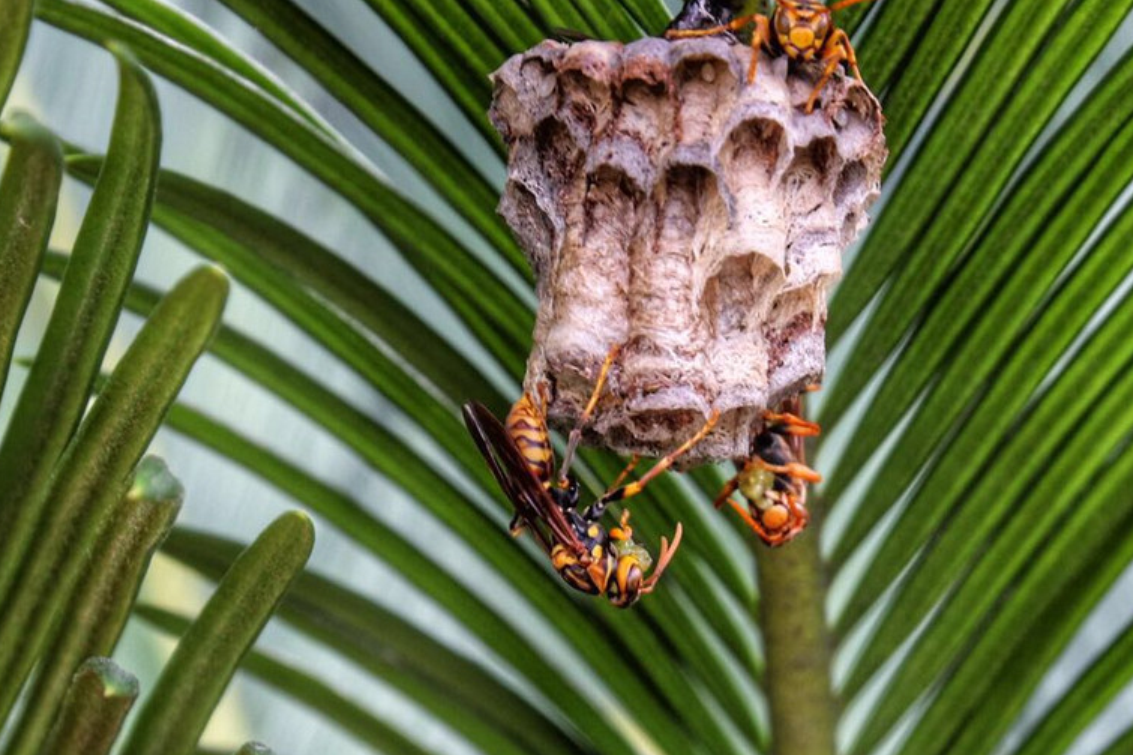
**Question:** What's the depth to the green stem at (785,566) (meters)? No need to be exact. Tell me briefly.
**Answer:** Estimated at 0.20 m.

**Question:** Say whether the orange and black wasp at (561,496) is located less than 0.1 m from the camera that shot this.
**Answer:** No

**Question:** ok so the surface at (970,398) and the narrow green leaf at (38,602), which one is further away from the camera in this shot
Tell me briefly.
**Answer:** Looks like the surface at (970,398).

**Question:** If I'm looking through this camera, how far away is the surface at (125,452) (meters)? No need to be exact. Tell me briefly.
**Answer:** I'd say 0.15 m.

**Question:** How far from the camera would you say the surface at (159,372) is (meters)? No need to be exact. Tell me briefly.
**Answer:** I'd say 0.15 m.

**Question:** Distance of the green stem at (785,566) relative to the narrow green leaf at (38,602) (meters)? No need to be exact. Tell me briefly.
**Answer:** Best guess: 0.06 m.

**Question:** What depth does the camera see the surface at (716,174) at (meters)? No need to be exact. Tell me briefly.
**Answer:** I'd say 0.17 m.

